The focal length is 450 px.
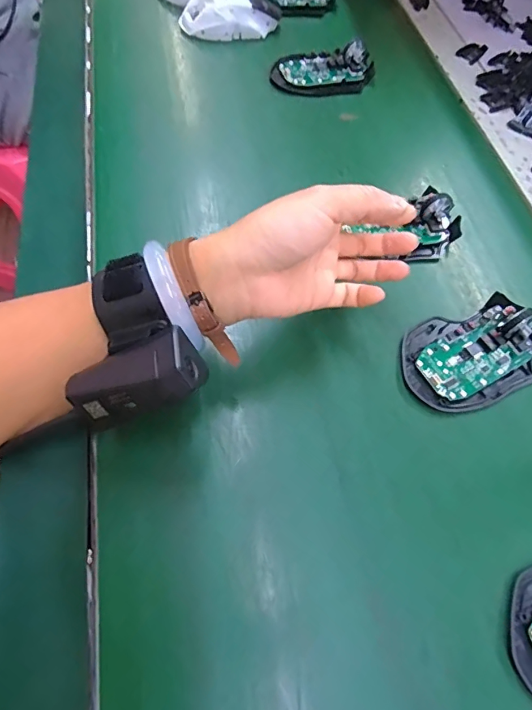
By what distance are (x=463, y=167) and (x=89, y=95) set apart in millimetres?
384

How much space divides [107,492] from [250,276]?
157 mm

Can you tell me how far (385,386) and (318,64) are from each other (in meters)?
0.38

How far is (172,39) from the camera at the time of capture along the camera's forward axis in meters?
0.52

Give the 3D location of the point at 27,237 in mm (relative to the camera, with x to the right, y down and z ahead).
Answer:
(-193, -95, 362)

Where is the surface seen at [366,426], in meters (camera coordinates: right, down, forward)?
(0.070, 0.050, 0.313)

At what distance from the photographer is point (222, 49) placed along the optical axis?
518mm

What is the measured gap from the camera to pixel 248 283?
0.810 feet

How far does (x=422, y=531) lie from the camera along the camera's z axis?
11.03 inches

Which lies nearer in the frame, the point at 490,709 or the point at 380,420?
the point at 490,709

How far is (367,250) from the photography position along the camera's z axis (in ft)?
1.06

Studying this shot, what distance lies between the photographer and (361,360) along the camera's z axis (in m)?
0.33

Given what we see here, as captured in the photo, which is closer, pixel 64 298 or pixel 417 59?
pixel 64 298

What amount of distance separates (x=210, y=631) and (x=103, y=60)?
549mm

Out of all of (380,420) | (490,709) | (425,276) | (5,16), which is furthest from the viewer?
(5,16)

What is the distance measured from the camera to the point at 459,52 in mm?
549

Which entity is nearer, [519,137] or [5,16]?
[519,137]

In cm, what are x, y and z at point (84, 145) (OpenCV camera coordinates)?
(-16.6, -19.2, 41.1)

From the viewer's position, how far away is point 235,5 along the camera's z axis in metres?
0.50

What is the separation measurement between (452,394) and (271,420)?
0.416ft

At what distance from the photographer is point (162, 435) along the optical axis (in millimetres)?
288

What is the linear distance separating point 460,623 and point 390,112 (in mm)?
468

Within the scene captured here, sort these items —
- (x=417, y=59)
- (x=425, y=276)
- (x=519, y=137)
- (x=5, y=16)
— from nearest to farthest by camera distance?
(x=425, y=276)
(x=519, y=137)
(x=417, y=59)
(x=5, y=16)
